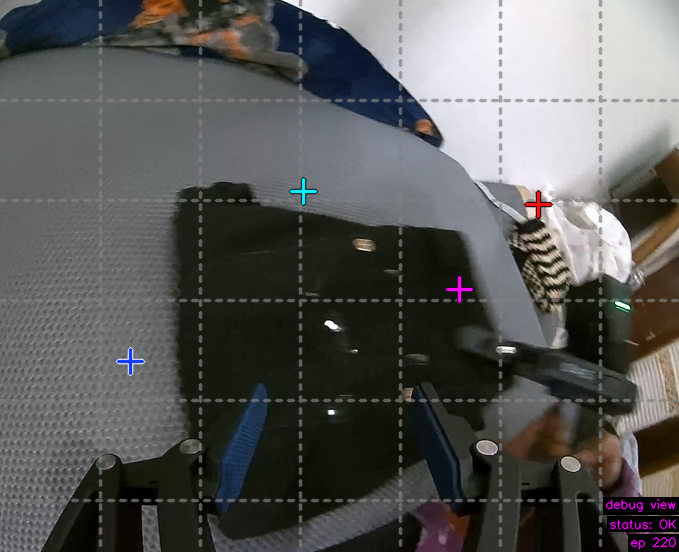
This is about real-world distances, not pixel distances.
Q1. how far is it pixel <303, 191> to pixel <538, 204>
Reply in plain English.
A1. The distance is about 0.960 m.

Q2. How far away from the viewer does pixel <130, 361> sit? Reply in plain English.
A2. Depth: 0.151 m.

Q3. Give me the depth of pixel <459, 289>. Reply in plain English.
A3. About 0.274 m from the camera.

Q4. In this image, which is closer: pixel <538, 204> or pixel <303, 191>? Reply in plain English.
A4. Pixel <303, 191>.

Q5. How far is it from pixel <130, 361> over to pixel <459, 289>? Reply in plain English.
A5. ~0.276 m

